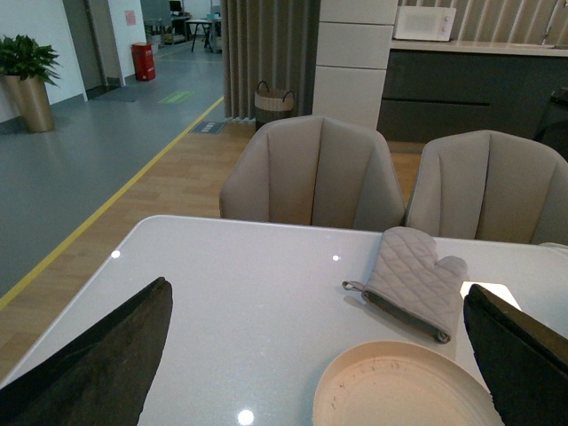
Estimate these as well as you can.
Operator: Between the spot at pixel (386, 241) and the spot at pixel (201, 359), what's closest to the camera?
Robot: The spot at pixel (201, 359).
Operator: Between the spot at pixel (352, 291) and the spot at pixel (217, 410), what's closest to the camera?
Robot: The spot at pixel (217, 410).
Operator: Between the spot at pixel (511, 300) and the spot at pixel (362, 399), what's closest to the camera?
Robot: The spot at pixel (362, 399).
